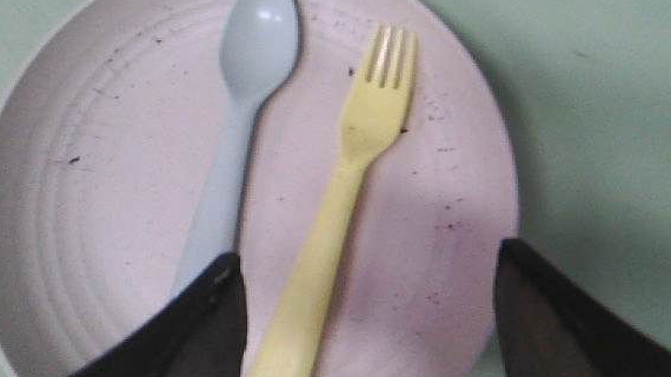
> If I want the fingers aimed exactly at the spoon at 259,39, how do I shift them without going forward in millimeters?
Left 49mm; up 21mm.
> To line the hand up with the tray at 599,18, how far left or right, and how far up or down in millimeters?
Right 95mm; up 29mm.
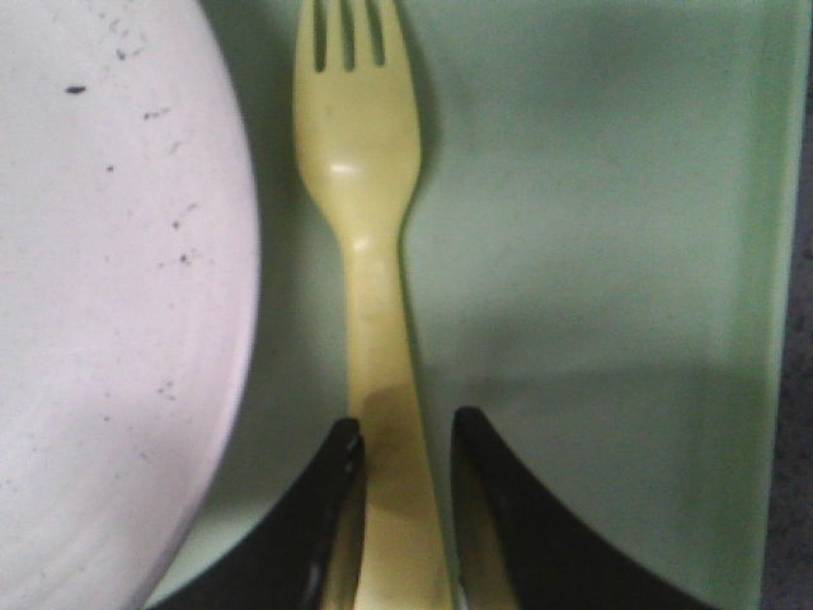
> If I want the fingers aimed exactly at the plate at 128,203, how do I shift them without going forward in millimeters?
Left 61mm; up 41mm.
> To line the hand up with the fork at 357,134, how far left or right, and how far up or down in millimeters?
Left 12mm; up 56mm.
